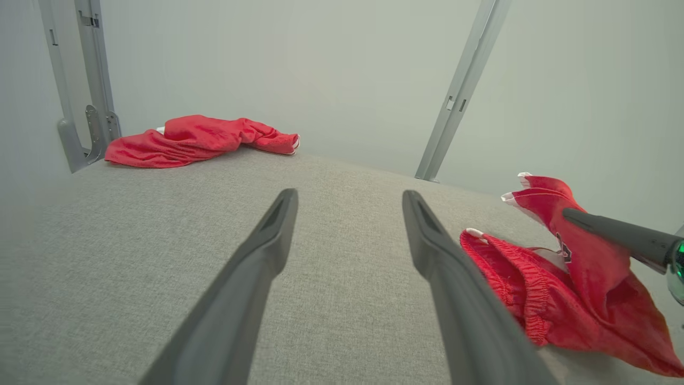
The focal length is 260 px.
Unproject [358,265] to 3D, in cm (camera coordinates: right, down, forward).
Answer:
(1.7, 8.6, 27.3)

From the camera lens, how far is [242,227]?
11.26 inches

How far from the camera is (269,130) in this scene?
0.49 metres

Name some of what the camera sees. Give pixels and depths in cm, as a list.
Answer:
- garment (534, 278): 23.5 cm

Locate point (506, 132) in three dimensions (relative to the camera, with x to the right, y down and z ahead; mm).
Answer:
(489, -151, 766)

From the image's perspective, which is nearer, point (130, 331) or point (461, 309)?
point (461, 309)

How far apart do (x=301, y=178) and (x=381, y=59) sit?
46.0 cm

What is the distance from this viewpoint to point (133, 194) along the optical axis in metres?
0.30

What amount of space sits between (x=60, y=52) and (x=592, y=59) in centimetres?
136.6

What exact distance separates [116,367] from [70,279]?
3.66 inches

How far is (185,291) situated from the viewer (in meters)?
0.21

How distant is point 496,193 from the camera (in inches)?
33.92

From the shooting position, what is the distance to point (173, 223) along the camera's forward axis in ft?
0.90

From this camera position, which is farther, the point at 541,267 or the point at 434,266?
the point at 541,267

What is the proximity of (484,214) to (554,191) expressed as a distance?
0.530 feet

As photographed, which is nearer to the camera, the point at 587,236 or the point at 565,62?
the point at 587,236

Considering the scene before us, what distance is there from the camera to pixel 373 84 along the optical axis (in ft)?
2.35

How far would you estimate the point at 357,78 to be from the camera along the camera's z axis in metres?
0.71
